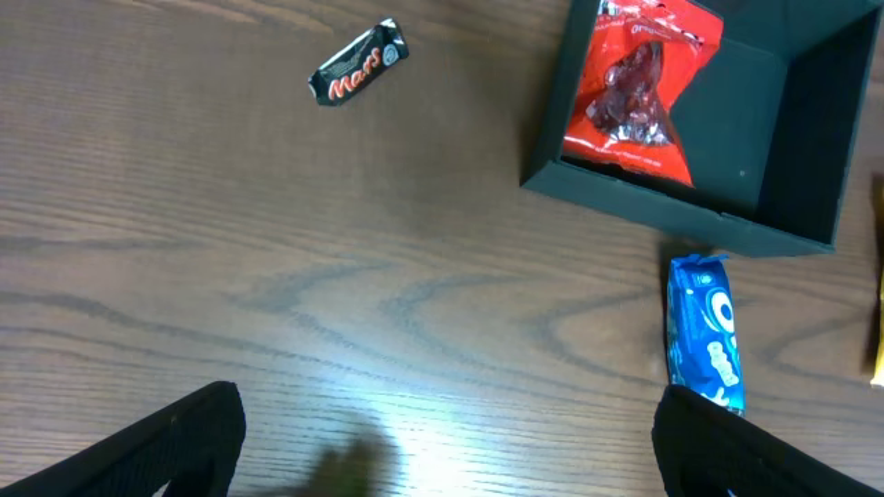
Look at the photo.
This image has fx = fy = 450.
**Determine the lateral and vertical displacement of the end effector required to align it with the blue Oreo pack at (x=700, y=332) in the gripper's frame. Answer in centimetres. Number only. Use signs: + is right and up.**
[19, -12]

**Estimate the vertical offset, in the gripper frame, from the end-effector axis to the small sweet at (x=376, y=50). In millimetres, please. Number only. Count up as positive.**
58

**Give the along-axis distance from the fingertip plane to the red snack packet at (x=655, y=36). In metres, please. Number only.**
0.29

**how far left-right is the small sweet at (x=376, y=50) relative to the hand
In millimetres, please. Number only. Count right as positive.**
-52

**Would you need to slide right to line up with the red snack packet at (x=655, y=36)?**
Yes

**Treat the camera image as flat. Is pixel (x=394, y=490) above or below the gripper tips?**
Below

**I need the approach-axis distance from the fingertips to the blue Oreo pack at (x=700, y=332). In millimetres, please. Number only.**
194

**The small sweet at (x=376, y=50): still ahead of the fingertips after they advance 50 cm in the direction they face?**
No

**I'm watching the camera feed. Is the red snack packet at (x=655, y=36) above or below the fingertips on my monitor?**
Above

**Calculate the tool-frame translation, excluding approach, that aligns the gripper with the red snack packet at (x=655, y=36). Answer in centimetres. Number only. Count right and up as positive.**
[15, 7]

